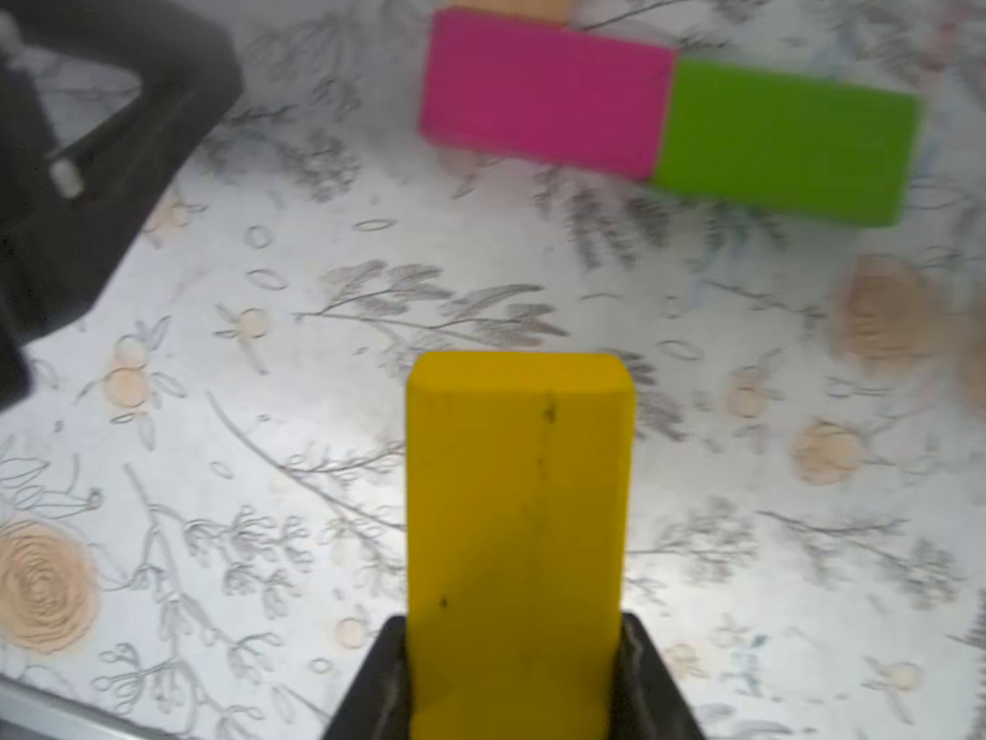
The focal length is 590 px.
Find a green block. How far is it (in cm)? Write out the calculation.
Position in the image: (774, 139)
Edges: (667, 120), (908, 164)
Apparent span = sqrt((908 - 667)^2 + (164 - 120)^2) = 245 px
Actual span ≈ 5.9 cm
Depth = focal length * actual span / apparent span = 590 * 5.9 / 245 = 14.2 cm
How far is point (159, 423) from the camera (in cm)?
17.3
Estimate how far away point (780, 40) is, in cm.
15.7
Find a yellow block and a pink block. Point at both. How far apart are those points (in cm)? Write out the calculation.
Yellow block: pixel (522, 425), depth ≈ 7.6 cm
Pink block: pixel (539, 91), depth ≈ 14.5 cm
Gap in the image plane ≈ 6.4 cm
Depth gap = 14.5 - 7.6 = 6.9 cm
Straight-line distance = sqrt(gap in the image plane^2 + depth gap^2) = sqrt(6.4^2 + 6.9^2) = 9.4 cm
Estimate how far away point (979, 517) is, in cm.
16.5
